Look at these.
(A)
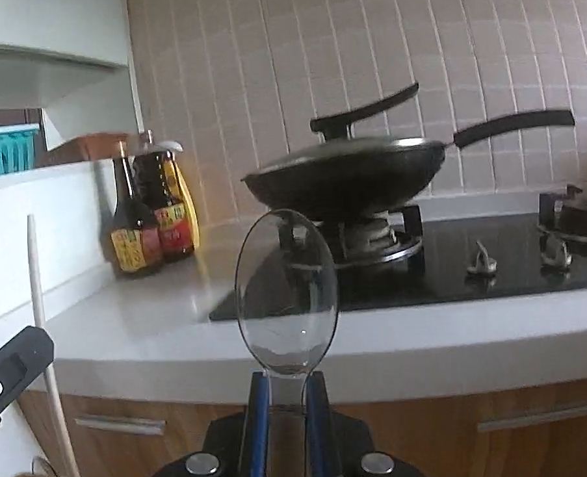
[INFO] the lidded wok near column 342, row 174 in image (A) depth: 499 millimetres.
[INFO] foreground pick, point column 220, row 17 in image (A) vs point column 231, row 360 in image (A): Point column 231, row 360 in image (A).
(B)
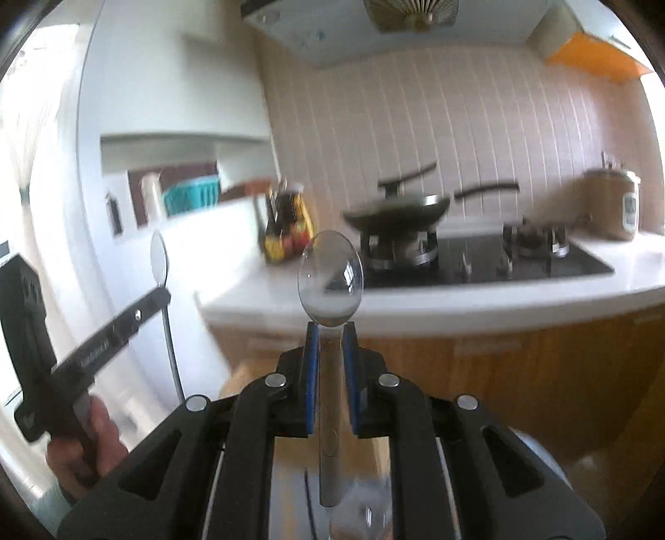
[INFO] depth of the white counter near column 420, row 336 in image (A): 327 millimetres.
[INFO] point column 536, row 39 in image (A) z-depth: 719 millimetres.
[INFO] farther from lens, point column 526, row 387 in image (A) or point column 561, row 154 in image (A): Point column 561, row 154 in image (A).
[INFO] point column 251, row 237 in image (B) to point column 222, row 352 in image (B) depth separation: 191 millimetres.
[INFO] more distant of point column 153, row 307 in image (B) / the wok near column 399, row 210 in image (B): The wok near column 399, row 210 in image (B).
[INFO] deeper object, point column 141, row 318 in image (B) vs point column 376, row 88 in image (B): Point column 376, row 88 in image (B).
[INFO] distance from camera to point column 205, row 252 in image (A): 857 millimetres.
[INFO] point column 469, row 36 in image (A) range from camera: 759 millimetres.
